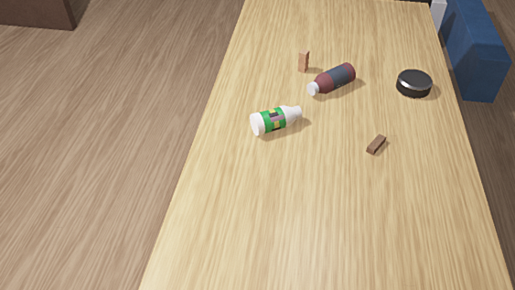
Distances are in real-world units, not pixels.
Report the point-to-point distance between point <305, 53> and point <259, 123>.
268 millimetres

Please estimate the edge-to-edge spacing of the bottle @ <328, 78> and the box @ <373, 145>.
170 millimetres

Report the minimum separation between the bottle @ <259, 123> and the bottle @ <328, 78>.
72 millimetres

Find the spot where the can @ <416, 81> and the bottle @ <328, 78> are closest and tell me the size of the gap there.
103 millimetres

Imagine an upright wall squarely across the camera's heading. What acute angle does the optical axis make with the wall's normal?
45 deg

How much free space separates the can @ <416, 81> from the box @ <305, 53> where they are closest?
227 millimetres

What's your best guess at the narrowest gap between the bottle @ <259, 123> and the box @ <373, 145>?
157 millimetres

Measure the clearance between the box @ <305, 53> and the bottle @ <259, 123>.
170 millimetres

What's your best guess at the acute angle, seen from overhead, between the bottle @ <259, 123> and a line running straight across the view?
23 deg

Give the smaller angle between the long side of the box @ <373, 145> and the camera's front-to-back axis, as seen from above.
41 deg

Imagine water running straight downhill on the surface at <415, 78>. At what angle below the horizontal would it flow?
0 deg

